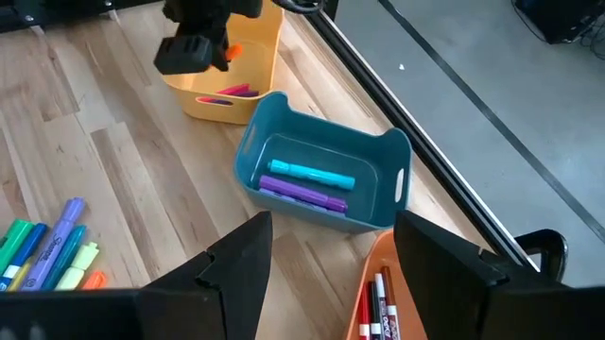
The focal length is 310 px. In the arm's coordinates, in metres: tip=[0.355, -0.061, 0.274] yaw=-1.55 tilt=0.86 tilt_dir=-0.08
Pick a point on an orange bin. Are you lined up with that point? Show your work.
Orange bin: at (383, 258)
Going straight down, the gripper lands at: (289, 300)
Error right in the picture ≈ 0.117 m
Error up in the picture ≈ 0.052 m
Picture right, in the arm's axes = (cos(yaw), sin(yaw)) = (cos(-1.55), sin(-1.55)) = (0.021, -1.000)
Picture up, in the arm's axes = (-sin(yaw), cos(yaw)) = (1.000, 0.021)
Move = error right * picture right + error up * picture up = 0.117 * (0.021, -1.000) + 0.052 * (1.000, 0.021) = (0.054, -0.116) m
Target = tip + move = (0.355, -0.061) + (0.054, -0.116) = (0.409, -0.177) m
Length of the move = sqrt(0.054^2 + (-0.116)^2) = 0.128 m
Lined up (within 0.02 m)? 0.128 >= 0.02, so no
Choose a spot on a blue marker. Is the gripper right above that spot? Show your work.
Blue marker: at (335, 179)
Going straight down, the gripper lands at: (289, 300)
Error right in the picture ≈ 0.056 m
Error up in the picture ≈ 0.152 m
Picture right, in the arm's axes = (cos(yaw), sin(yaw)) = (cos(-1.55), sin(-1.55)) = (0.021, -1.000)
Picture up, in the arm's axes = (-sin(yaw), cos(yaw)) = (1.000, 0.021)
Move = error right * picture right + error up * picture up = 0.056 * (0.021, -1.000) + 0.152 * (1.000, 0.021) = (0.153, -0.053) m
Target = tip + move = (0.355, -0.061) + (0.153, -0.053) = (0.508, -0.114) m
Length of the move = sqrt(0.153^2 + (-0.053)^2) = 0.162 m
Lined up (within 0.02 m)? 0.162 >= 0.02, so no
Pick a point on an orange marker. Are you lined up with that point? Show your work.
Orange marker: at (97, 280)
Going straight down, the gripper lands at: (289, 300)
Error right in the picture ≈ -0.210 m
Error up in the picture ≈ 0.014 m
Picture right, in the arm's axes = (cos(yaw), sin(yaw)) = (cos(-1.55), sin(-1.55)) = (0.021, -1.000)
Picture up, in the arm's axes = (-sin(yaw), cos(yaw)) = (1.000, 0.021)
Move = error right * picture right + error up * picture up = -0.210 * (0.021, -1.000) + 0.014 * (1.000, 0.021) = (0.010, 0.210) m
Target = tip + move = (0.355, -0.061) + (0.010, 0.210) = (0.365, 0.149) m
Length of the move = sqrt(0.010^2 + 0.210^2) = 0.210 m
Lined up (within 0.02 m)? 0.210 >= 0.02, so no
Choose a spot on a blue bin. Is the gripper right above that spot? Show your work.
Blue bin: at (288, 136)
Going straight down, the gripper lands at: (289, 300)
Error right in the picture ≈ -0.009 m
Error up in the picture ≈ 0.221 m
Picture right, in the arm's axes = (cos(yaw), sin(yaw)) = (cos(-1.55), sin(-1.55)) = (0.021, -1.000)
Picture up, in the arm's axes = (-sin(yaw), cos(yaw)) = (1.000, 0.021)
Move = error right * picture right + error up * picture up = -0.009 * (0.021, -1.000) + 0.221 * (1.000, 0.021) = (0.221, 0.014) m
Target = tip + move = (0.355, -0.061) + (0.221, 0.014) = (0.576, -0.047) m
Length of the move = sqrt(0.221^2 + 0.014^2) = 0.221 m
Lined up (within 0.02 m)? 0.221 >= 0.02, so no
